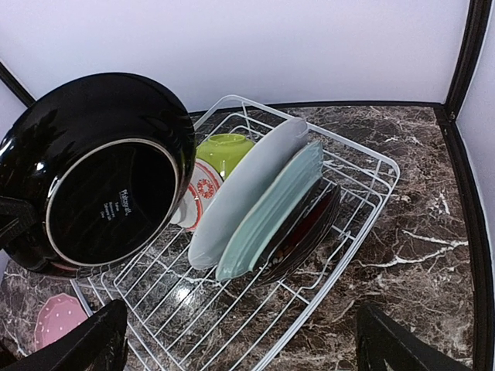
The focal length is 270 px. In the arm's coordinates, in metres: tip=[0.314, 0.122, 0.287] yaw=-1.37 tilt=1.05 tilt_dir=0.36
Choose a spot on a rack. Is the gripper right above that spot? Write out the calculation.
Rack: at (191, 321)
Going straight down, the gripper lands at: (297, 333)
Offset right in the image: about -0.160 m
Offset up in the image: about 0.021 m
Image right, in the arm's axes = (cos(yaw), sin(yaw)) = (cos(-1.37), sin(-1.37)) = (0.199, -0.980)
Image up, in the arm's axes = (-sin(yaw), cos(yaw)) = (0.980, 0.199)
Move = offset right * image right + offset up * image up = -0.160 * (0.199, -0.980) + 0.021 * (0.980, 0.199) = (-0.011, 0.161) m
Target = tip + move = (0.314, 0.122) + (-0.011, 0.161) = (0.303, 0.283) m
Distance to move = sqrt((-0.011)^2 + 0.161^2) = 0.161 m
Lined up (within 0.02 m)? 0.161 >= 0.02, so no
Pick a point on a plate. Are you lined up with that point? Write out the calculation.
Plate: at (260, 166)
Going straight down, the gripper lands at: (297, 333)
Offset right in the image: about -0.004 m
Offset up in the image: about 0.129 m
Image right, in the arm's axes = (cos(yaw), sin(yaw)) = (cos(-1.37), sin(-1.37)) = (0.199, -0.980)
Image up, in the arm's axes = (-sin(yaw), cos(yaw)) = (0.980, 0.199)
Move = offset right * image right + offset up * image up = -0.004 * (0.199, -0.980) + 0.129 * (0.980, 0.199) = (0.126, 0.030) m
Target = tip + move = (0.314, 0.122) + (0.126, 0.030) = (0.440, 0.152) m
Distance to move = sqrt(0.126^2 + 0.030^2) = 0.130 m
Lined up (within 0.02 m)? 0.130 >= 0.02, so no
